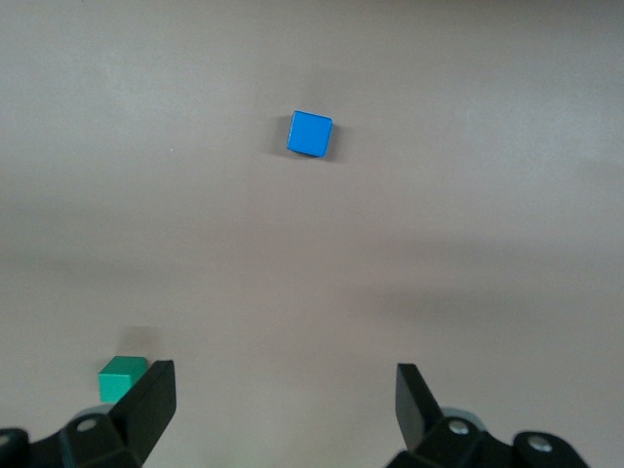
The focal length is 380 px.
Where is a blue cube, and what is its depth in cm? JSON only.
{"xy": [309, 134], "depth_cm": 47.4}
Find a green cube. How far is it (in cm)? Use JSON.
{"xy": [121, 378], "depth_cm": 54.9}
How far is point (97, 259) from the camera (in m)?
0.560
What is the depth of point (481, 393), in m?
0.615
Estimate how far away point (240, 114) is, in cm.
51.5
